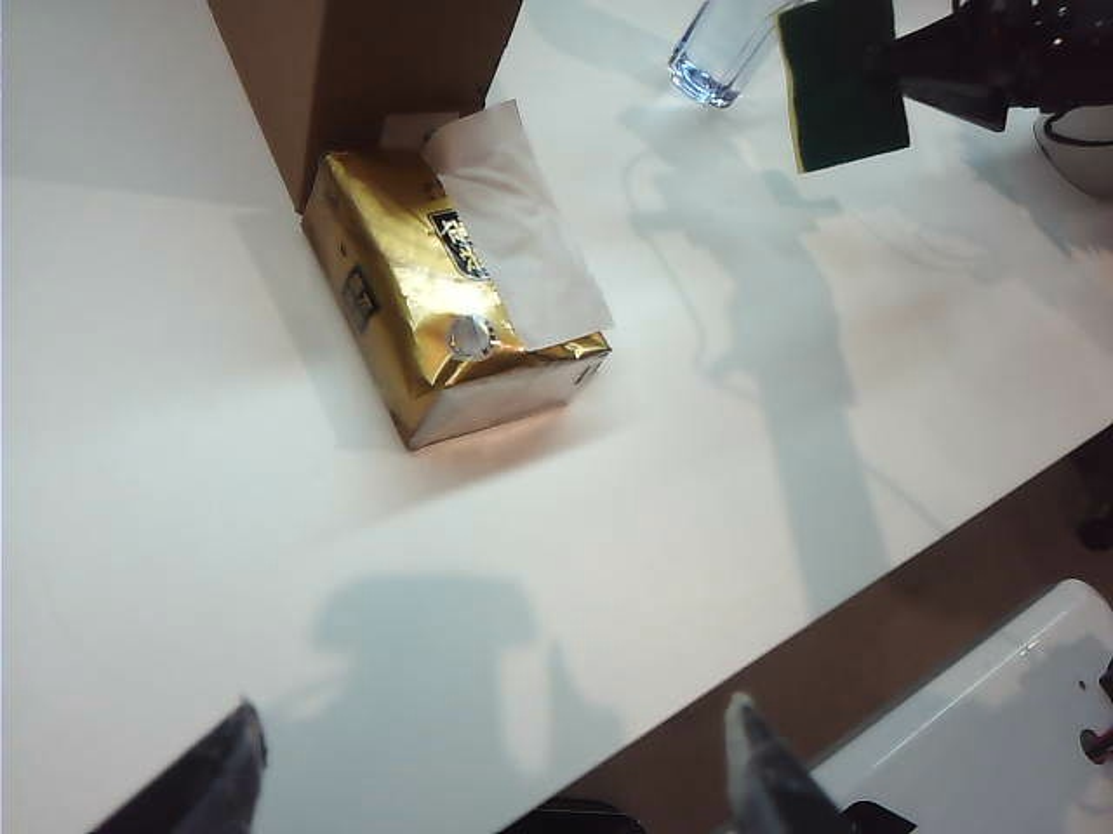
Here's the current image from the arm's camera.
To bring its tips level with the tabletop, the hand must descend 0.25 m.
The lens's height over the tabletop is 0.34 m.
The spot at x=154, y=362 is 0.00 m above the tabletop.
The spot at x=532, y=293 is 0.06 m above the tabletop.
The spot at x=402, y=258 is 0.06 m above the tabletop.
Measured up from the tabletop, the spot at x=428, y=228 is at 0.06 m.
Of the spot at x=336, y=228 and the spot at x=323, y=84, the spot at x=323, y=84 is higher.
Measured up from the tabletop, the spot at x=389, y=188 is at 0.06 m.
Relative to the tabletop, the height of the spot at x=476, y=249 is 0.06 m.
